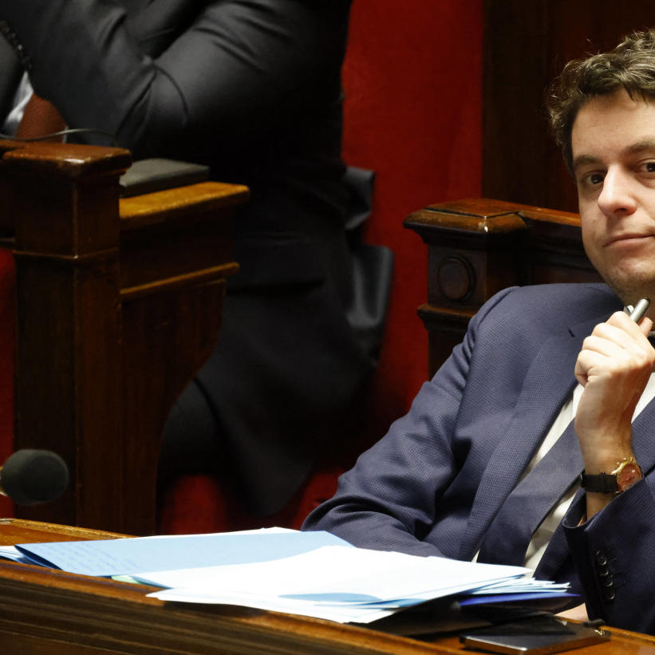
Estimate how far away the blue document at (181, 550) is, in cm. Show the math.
Opposite edges: (37, 562), (349, 544)
Real size ≈ 26.6 cm
Size in the image = √((349 - 37)² + (562 - 544)²) = 313 px
Focal length ≈ 8740 px
Distance from the camera = focal length × real size / size in the image = 8740 × 26.6 / 313 = 742.8 cm
